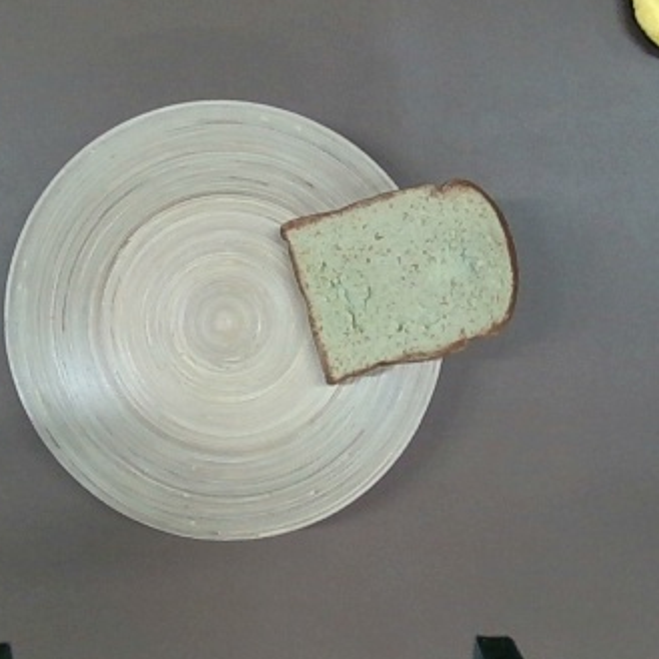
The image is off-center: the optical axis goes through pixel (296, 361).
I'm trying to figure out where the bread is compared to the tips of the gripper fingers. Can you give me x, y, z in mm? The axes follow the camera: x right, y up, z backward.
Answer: [82, 120, -337]
